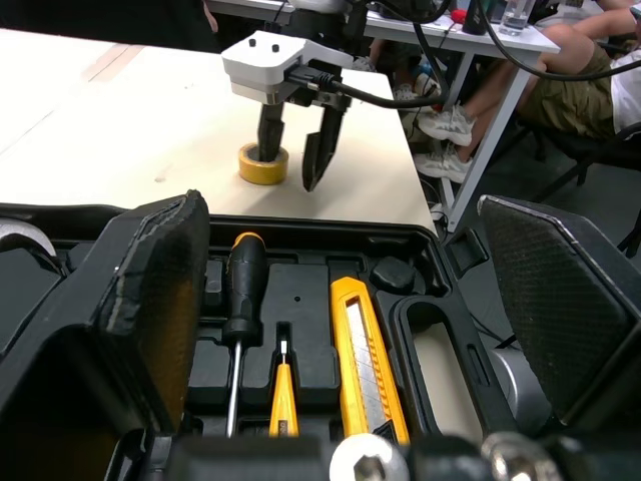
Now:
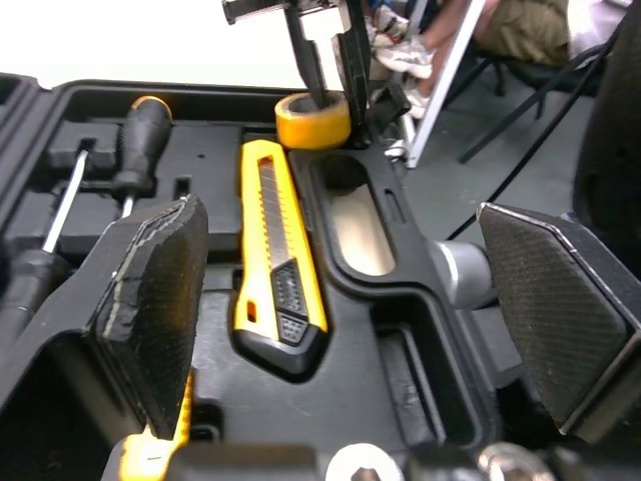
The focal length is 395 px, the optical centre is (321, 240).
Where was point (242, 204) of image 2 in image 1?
[338, 355]
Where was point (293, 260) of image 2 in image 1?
[390, 422]
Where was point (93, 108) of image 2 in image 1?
hidden
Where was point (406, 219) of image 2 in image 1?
[490, 382]
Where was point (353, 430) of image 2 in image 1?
out of view
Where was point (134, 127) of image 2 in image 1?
[238, 269]
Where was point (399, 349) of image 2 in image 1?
out of view
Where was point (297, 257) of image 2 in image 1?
[393, 418]
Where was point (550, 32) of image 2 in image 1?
[592, 107]
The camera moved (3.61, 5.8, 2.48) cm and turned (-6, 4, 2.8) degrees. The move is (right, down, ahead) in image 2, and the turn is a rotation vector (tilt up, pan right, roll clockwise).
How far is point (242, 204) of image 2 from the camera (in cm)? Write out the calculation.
In image 1: (338, 355)
Lens distortion: small
Corrected for the turn = (338, 355) rotated by (6, -4, -2.8) degrees = (315, 311)
Shift in y = 311 - 204 = 107 px
Pixels from centre = 311 - 240 = 71 px
Depth = (focal length * move down - pixels from centre * move ahead) / shift = (395 * 5.8 - 71 * 2.48) / 107 = (2291 - 176.08) / 107 = 2114.92 / 107 = 19.8 cm
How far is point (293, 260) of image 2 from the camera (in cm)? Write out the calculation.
In image 1: (390, 422)
Lens distortion: small
Corrected for the turn = (390, 422) rotated by (6, -4, -2.8) degrees = (367, 370)
Shift in y = 370 - 260 = 110 px
Pixels from centre = 370 - 240 = 130 px
Depth = (focal length * move down - pixels from centre * move ahead) / shift = (395 * 5.8 - 130 * 2.48) / 110 = (2291 - 322.4) / 110 = 1968.6 / 110 = 17.9 cm
